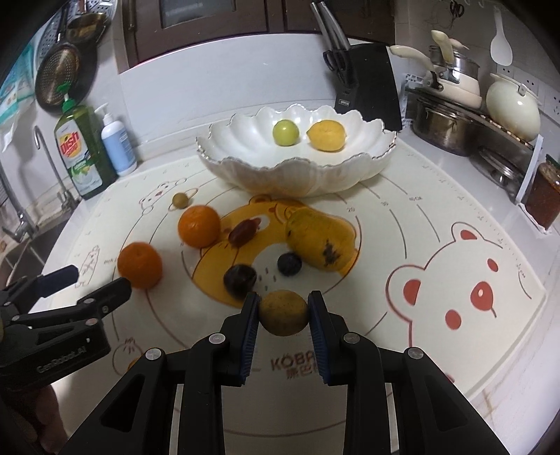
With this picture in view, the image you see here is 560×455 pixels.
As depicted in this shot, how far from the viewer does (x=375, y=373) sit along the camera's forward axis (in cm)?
5.4

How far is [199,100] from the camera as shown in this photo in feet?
1.312

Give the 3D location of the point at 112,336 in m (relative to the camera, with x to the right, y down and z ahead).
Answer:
(-0.166, 0.092, 0.145)

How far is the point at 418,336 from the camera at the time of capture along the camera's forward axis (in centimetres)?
13.5

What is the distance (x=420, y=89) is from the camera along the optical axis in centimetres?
38.0

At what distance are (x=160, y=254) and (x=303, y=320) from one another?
18.5 centimetres

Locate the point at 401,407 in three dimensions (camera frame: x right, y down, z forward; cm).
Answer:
(3.9, 5.4, 4.6)

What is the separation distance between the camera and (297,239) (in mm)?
176

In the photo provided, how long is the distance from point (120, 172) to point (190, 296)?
0.425 m

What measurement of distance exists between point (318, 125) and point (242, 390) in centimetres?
35.8

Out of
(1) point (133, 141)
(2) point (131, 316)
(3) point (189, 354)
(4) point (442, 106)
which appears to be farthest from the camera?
(1) point (133, 141)

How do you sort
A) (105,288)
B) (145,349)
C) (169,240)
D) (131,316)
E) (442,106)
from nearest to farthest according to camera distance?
(105,288) → (145,349) → (131,316) → (169,240) → (442,106)

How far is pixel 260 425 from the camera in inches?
4.03

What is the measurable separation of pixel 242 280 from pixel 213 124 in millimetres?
282

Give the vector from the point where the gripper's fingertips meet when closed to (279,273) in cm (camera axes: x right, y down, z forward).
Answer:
(-0.4, -0.7, 6.0)

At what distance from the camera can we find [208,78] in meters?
0.367

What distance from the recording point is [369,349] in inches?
2.59

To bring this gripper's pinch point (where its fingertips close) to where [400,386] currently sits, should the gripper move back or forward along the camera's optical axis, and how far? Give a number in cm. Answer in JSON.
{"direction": "back", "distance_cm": 7.5}

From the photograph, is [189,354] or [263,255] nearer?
[189,354]

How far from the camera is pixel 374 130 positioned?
295 mm

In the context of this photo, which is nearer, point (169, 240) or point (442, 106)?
point (169, 240)

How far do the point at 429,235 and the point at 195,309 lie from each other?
25.6 cm

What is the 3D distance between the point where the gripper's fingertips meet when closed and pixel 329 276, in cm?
6.7

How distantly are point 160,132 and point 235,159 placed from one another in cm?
39.3

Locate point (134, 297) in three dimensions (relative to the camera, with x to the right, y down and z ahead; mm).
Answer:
(-150, 58, 176)

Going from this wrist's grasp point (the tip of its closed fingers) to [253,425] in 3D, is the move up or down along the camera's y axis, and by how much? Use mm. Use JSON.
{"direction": "down", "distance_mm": 85}

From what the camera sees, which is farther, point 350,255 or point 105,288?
point 350,255
